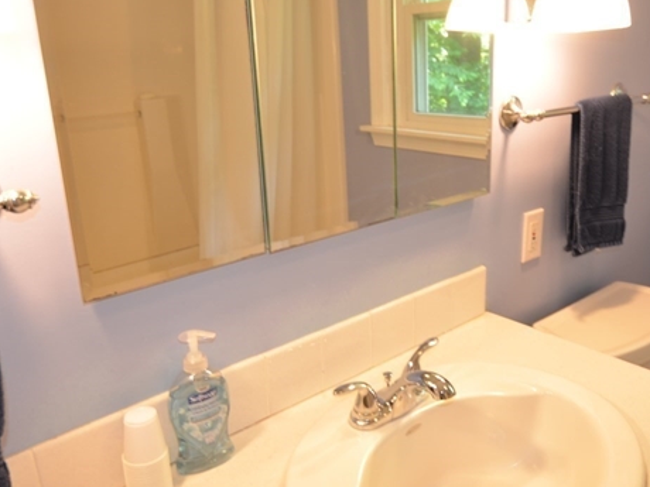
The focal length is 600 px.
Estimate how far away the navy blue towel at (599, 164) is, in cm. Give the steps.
Endpoints: (602, 95), (595, 250)
Actual size ≈ 36.1 cm
Size in pixels = √((602 − 595)² + (250 − 95)²) = 155 px
Depth = focal length × actual size / size in pixels = 600 × 36.1 / 155 = 139.7 cm
